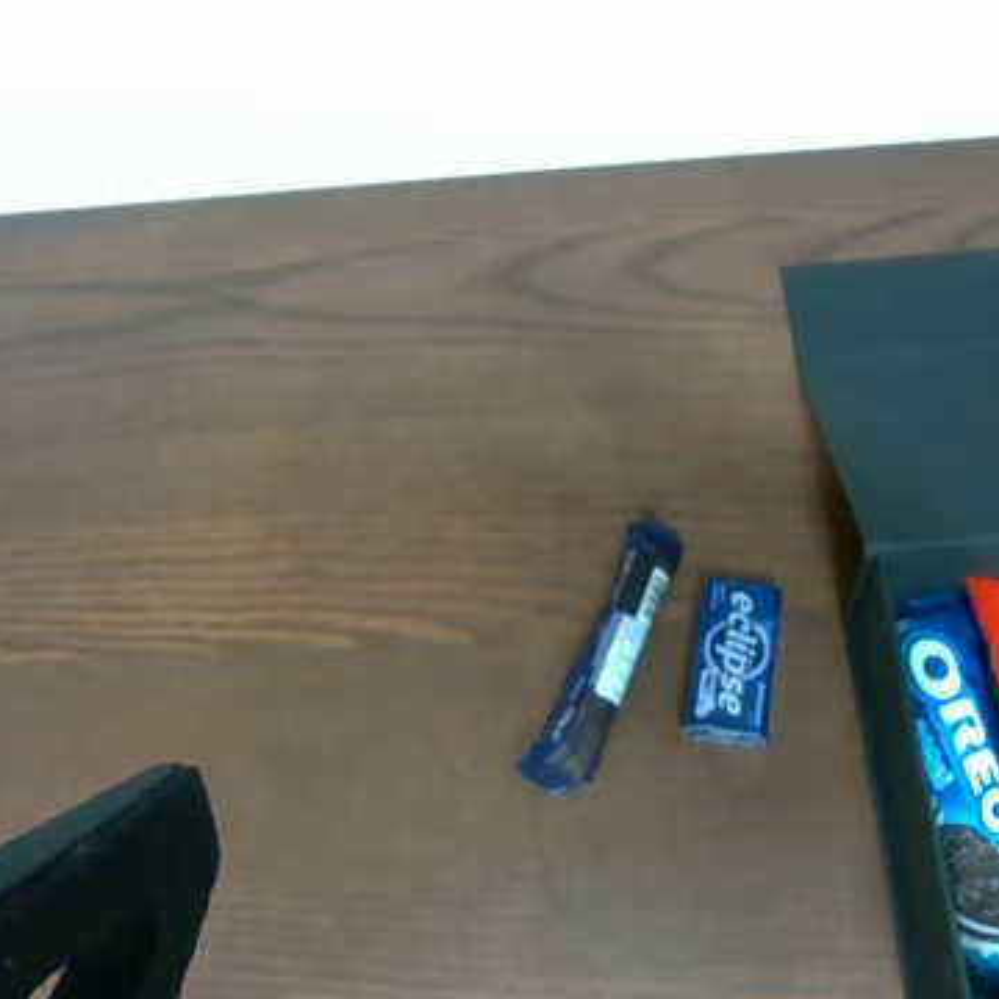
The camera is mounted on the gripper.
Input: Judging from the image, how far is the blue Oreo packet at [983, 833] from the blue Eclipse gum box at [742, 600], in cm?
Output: 14.7cm
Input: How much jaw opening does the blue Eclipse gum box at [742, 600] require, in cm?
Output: 3.8cm
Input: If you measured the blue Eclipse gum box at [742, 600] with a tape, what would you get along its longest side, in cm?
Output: 7.9cm
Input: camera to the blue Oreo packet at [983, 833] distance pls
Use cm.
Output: 36.5cm
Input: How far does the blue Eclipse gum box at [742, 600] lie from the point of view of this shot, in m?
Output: 0.445m
